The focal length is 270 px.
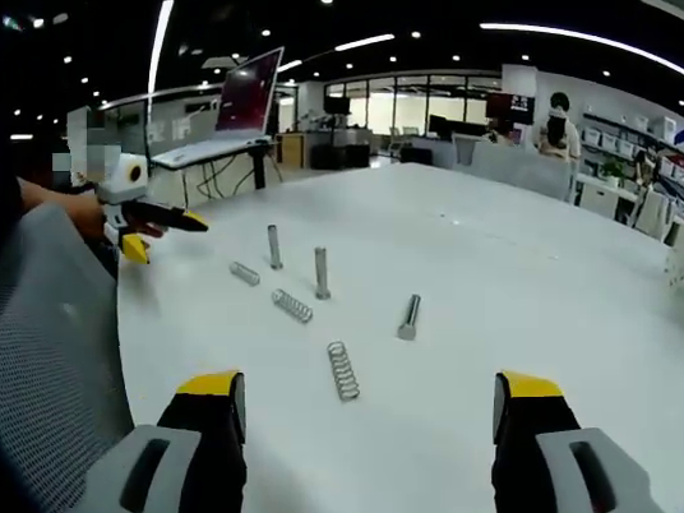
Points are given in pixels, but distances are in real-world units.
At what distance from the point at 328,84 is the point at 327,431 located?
21.890ft

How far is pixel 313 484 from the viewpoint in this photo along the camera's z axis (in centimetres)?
12.1

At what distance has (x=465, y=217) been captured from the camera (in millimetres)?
542

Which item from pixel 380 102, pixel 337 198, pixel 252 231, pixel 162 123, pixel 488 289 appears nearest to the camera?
pixel 488 289

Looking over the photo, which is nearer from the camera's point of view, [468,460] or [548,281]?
[468,460]

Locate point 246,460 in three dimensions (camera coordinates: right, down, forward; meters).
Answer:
(-0.066, 0.133, 0.133)

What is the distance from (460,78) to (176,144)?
19.046 ft

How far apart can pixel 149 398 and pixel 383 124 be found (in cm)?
616.1

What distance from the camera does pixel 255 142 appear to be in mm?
578

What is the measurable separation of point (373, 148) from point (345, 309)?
576.8cm

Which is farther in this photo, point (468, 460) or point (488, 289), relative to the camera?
point (488, 289)

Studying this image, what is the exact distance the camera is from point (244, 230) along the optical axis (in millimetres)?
478

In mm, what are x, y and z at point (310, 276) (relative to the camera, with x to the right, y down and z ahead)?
(-39, 25, 338)

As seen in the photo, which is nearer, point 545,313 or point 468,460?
point 468,460

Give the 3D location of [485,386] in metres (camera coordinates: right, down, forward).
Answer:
(0.116, 0.107, 0.181)

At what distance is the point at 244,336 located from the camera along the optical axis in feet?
0.791

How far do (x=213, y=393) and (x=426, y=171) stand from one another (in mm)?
1123

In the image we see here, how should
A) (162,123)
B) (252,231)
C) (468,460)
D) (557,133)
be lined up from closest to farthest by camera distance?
(468,460), (252,231), (557,133), (162,123)

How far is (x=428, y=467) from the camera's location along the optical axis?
127 millimetres

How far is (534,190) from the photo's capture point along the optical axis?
894 millimetres

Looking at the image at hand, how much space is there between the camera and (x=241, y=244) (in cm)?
42.4

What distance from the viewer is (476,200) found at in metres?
0.677

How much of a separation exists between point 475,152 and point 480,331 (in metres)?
1.104
